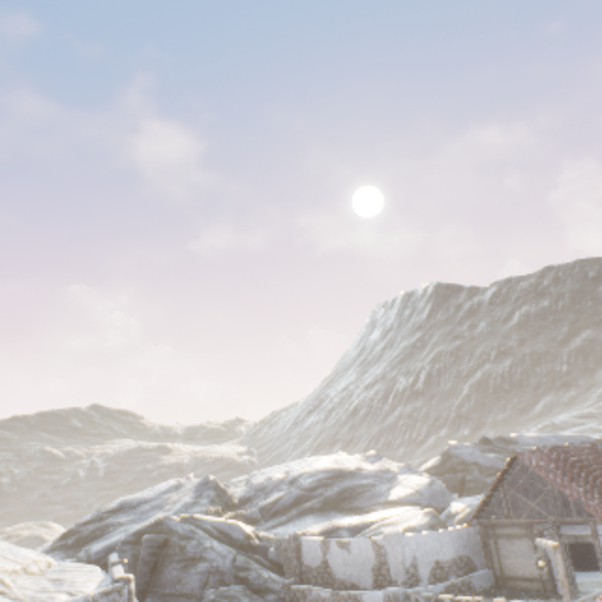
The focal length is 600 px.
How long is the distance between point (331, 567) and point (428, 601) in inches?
190

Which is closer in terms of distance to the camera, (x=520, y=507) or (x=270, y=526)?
(x=520, y=507)

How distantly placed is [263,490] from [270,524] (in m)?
5.02

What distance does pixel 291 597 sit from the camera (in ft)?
92.8

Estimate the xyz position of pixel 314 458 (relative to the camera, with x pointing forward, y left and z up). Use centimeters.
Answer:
(4698, -80, -1260)

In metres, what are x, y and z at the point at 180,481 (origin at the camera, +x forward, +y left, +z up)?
(40.86, 8.49, -12.72)

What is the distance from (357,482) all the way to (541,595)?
17146 millimetres

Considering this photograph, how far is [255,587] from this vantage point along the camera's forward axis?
28.8 meters

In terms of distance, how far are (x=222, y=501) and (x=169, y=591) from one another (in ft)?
34.8

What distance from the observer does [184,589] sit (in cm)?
2858

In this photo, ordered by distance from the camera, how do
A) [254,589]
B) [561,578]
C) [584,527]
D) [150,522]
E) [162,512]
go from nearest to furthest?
[561,578] < [584,527] < [254,589] < [150,522] < [162,512]

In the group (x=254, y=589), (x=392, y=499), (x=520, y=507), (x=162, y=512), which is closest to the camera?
(x=520, y=507)

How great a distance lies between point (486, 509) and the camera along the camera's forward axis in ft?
91.2

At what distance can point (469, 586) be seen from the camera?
2656 centimetres

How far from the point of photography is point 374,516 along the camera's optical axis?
36.3 meters

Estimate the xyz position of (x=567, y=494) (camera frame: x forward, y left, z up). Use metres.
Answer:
(24.77, -10.49, -7.86)

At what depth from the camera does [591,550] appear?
3014cm

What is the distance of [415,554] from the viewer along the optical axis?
26.1m

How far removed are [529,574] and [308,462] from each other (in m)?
22.0

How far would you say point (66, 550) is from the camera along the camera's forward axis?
37305 mm

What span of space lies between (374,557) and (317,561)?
355 cm

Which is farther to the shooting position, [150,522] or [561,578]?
[150,522]

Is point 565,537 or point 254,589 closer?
point 565,537
